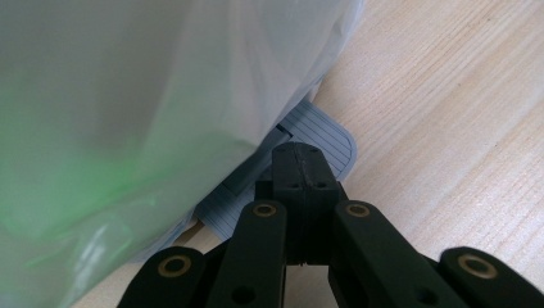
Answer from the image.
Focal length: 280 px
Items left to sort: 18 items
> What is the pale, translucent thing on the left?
It looks like a plastic bag with something green showing through.
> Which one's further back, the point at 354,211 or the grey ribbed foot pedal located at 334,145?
the grey ribbed foot pedal located at 334,145
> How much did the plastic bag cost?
Can't tell from the photo
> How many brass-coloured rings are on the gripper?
Four rings
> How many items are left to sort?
18 items
